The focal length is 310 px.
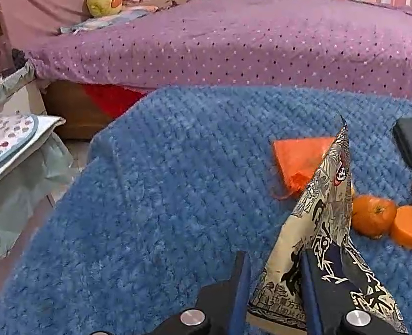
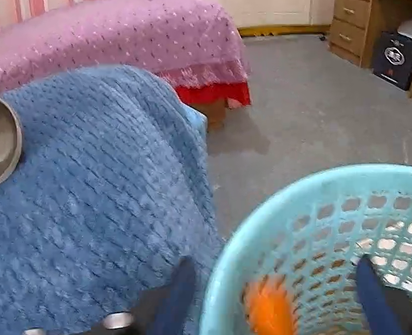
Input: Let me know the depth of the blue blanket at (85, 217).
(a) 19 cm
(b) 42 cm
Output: a
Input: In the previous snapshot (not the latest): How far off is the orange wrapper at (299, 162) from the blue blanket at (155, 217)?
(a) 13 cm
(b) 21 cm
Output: a
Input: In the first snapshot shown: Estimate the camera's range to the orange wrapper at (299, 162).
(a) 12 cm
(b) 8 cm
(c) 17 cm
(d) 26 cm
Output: d
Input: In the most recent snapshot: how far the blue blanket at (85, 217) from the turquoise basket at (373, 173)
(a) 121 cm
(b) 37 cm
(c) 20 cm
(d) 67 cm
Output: c
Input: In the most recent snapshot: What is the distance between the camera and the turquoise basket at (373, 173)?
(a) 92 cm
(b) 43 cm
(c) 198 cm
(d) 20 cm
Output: d
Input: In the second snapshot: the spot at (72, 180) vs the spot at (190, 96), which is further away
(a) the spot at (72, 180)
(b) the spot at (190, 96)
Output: b
